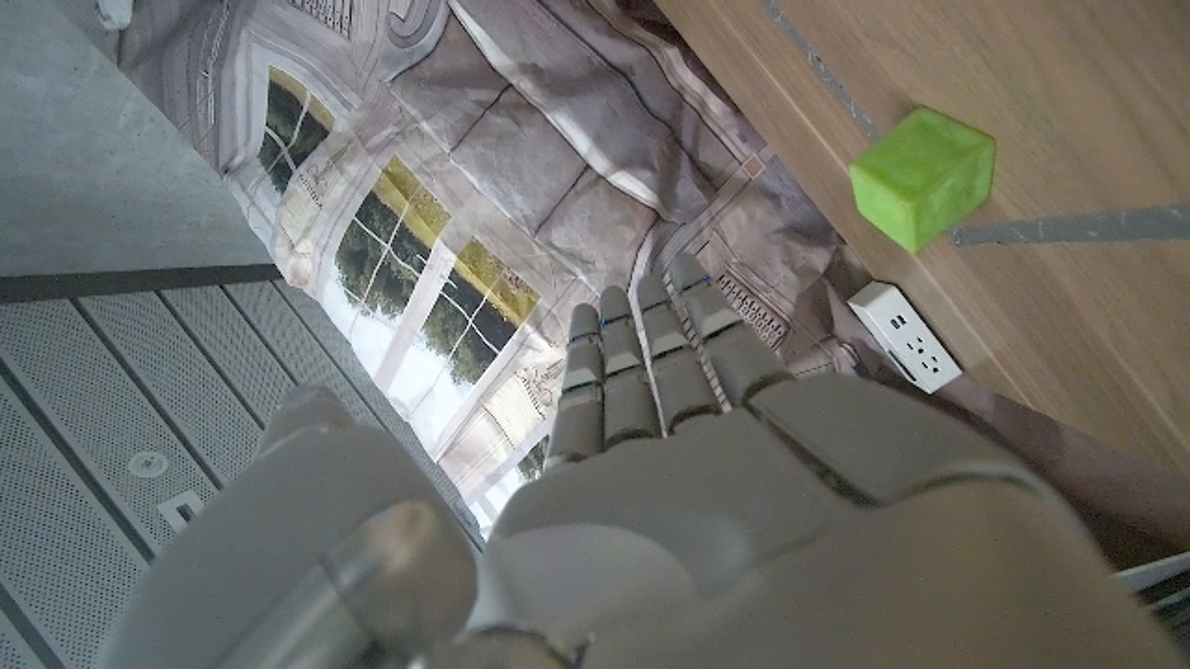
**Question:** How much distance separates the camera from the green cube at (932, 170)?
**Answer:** 0.259m

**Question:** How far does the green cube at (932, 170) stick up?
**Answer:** 0.052m

